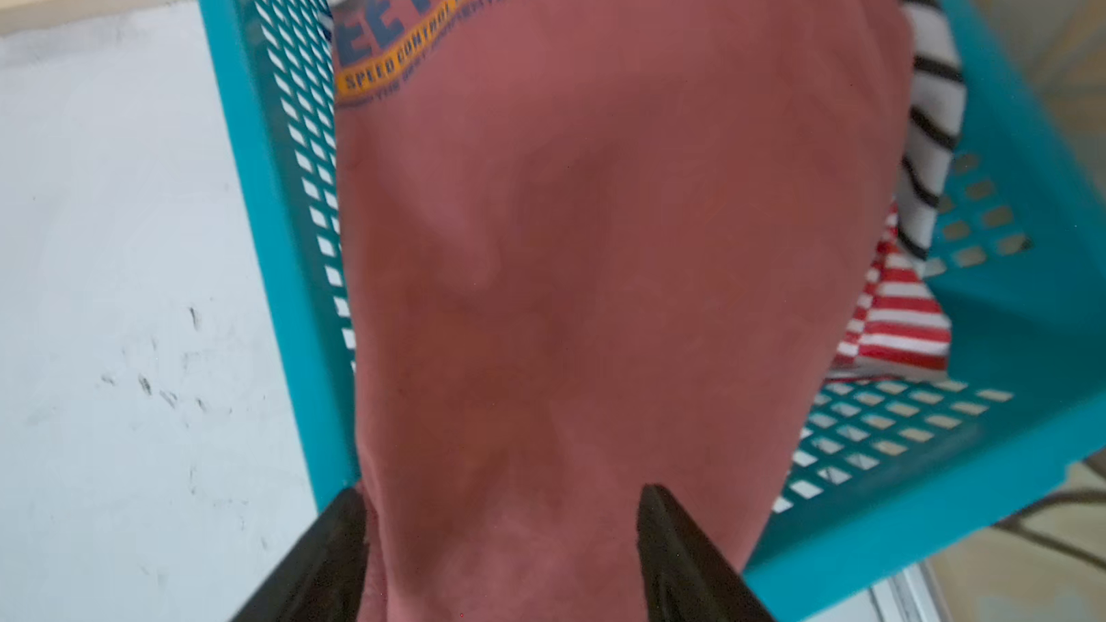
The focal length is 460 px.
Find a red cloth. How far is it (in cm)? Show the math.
Position in the image: (620, 173)
Edges: (346, 263), (865, 263)
Size in pixels = 865 - 346 = 519 px
True size: about 16.5 cm
Distance = focal length * true size / size in pixels = 460 * 16.5 / 519 = 14.6 cm
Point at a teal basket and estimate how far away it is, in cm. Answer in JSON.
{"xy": [917, 461], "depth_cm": 13.7}
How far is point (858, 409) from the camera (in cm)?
16.6
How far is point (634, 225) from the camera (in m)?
0.149
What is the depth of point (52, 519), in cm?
21.4
